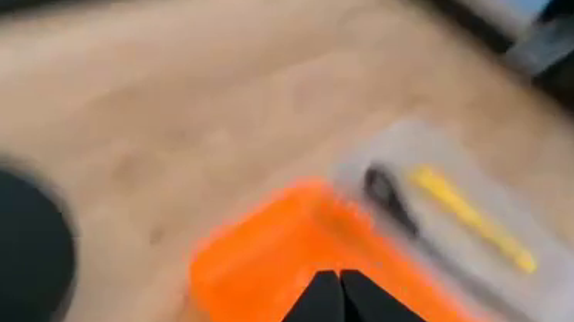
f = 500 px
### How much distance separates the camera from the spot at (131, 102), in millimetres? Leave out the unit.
428

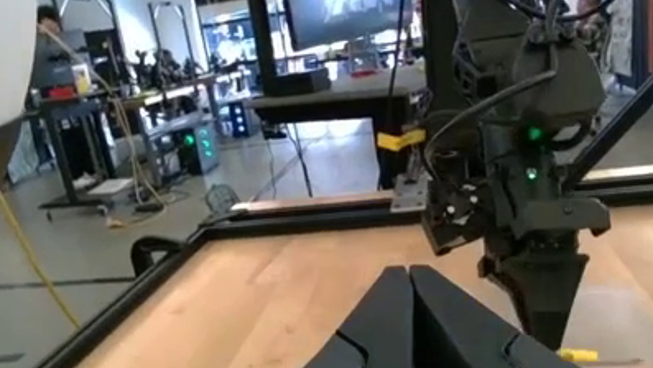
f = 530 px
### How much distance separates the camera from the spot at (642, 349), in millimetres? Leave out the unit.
404

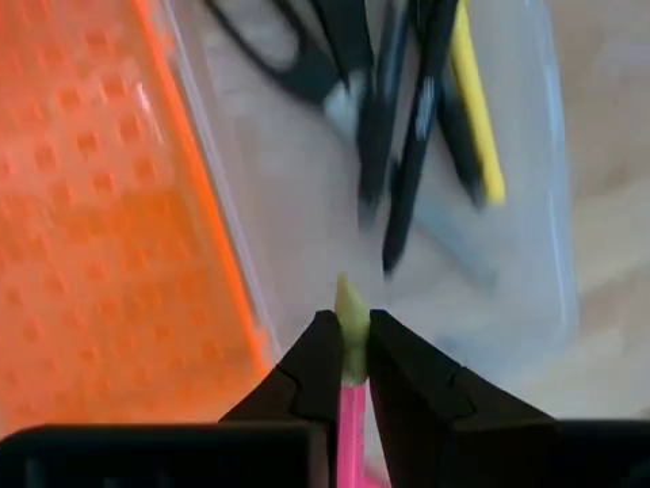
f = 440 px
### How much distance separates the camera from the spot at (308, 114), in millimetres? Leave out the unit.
183

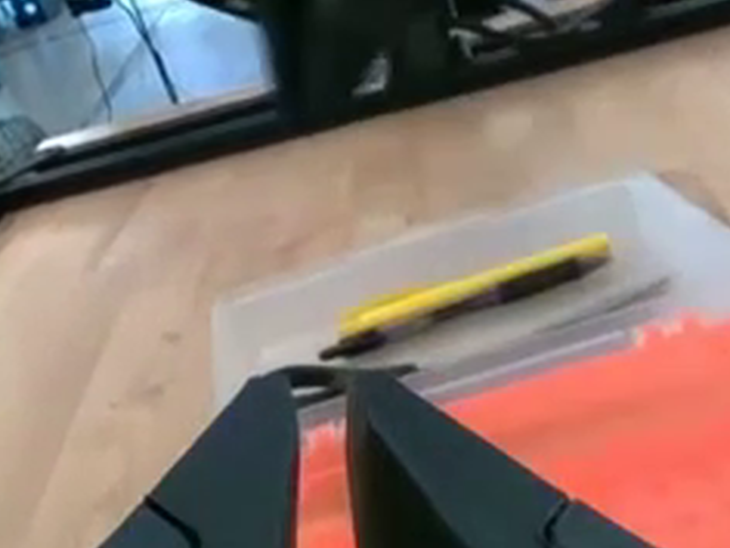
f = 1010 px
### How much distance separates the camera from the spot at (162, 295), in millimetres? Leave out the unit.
604

